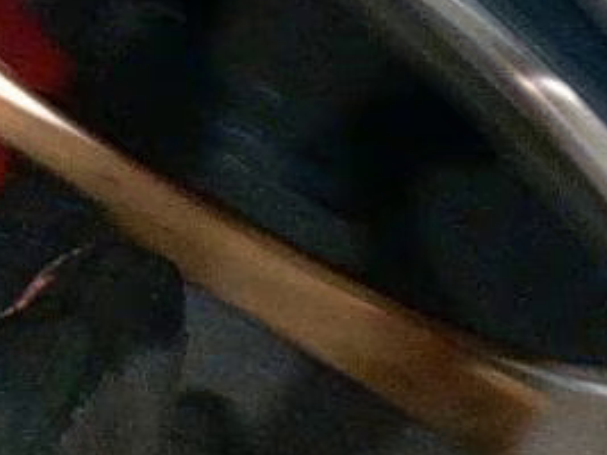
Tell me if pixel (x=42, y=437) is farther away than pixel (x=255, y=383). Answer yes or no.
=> no
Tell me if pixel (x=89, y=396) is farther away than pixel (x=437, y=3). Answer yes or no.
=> no
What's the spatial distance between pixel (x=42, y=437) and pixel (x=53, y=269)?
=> 0.027 m
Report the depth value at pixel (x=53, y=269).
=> 0.089 m
